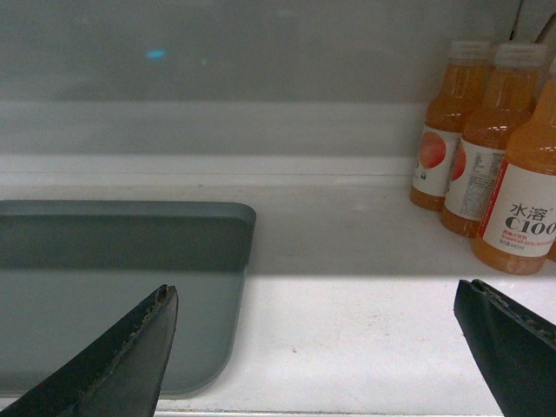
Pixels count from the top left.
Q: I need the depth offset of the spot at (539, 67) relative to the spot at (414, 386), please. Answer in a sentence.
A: The distance from the camera to the spot at (539, 67) minus the distance to the spot at (414, 386) comes out to 9.4 cm.
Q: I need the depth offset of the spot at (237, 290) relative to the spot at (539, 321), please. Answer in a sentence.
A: The distance from the camera to the spot at (237, 290) minus the distance to the spot at (539, 321) comes out to 23.3 cm.
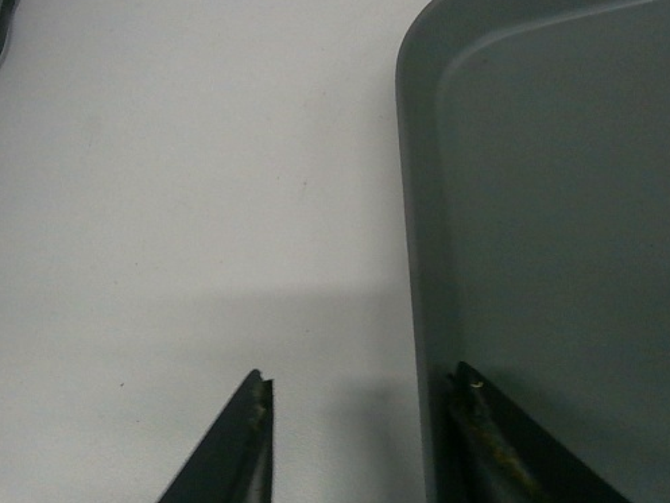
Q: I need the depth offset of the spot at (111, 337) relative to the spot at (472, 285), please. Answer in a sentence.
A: The distance from the camera to the spot at (111, 337) minus the distance to the spot at (472, 285) comes out to 2.8 cm.
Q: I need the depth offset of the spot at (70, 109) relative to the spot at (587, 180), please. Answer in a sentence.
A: The distance from the camera to the spot at (70, 109) minus the distance to the spot at (587, 180) comes out to 7.3 cm.
